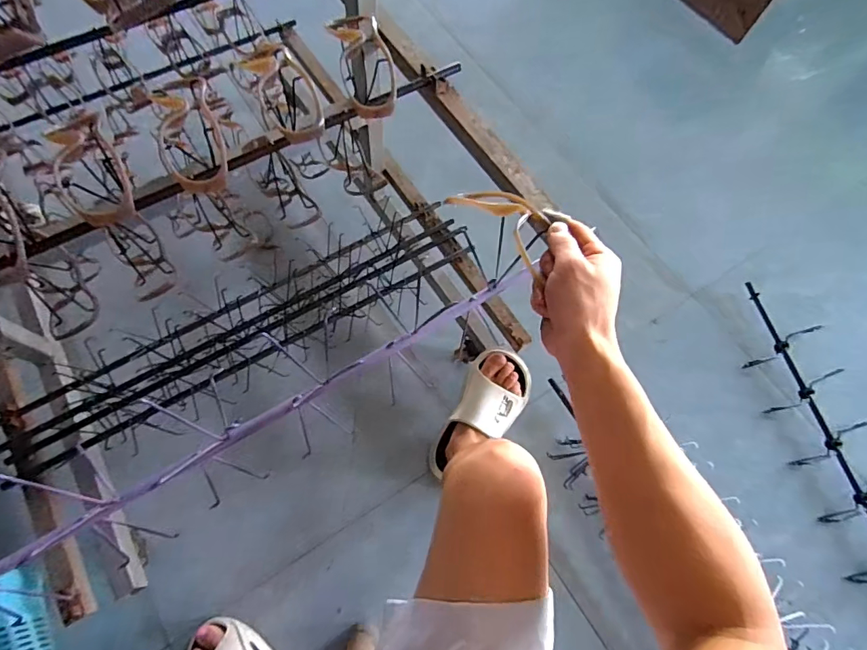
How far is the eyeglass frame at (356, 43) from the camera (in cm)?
48.0
